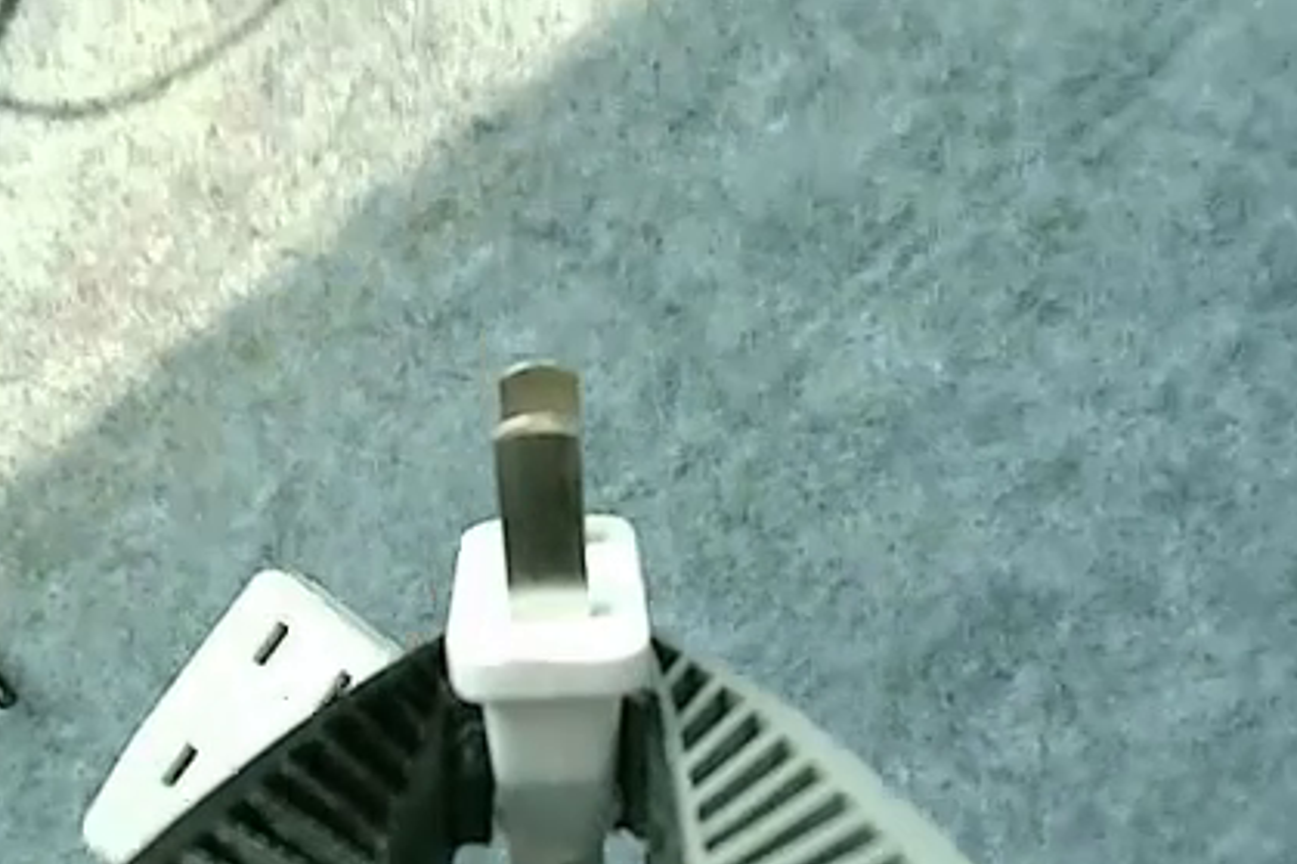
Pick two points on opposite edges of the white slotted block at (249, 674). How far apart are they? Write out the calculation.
Physical size ≈ 4.4 cm
Endpoints: (104, 783), (342, 606)
Size in the image = sqrt((342 - 104)^2 + (783 - 606)^2) = 297 px
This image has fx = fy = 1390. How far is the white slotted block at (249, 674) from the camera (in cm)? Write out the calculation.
Distance = focal length * physical size / size in the image = 1390 * 4.4 / 297 = 20.6 cm
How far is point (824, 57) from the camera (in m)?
0.25
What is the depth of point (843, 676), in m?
0.22
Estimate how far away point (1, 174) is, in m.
0.25
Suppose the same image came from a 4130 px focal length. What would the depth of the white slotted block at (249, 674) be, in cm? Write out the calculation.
Distance = focal length * physical size / size in the image = 4130 * 4.4 / 297 = 61.2 cm
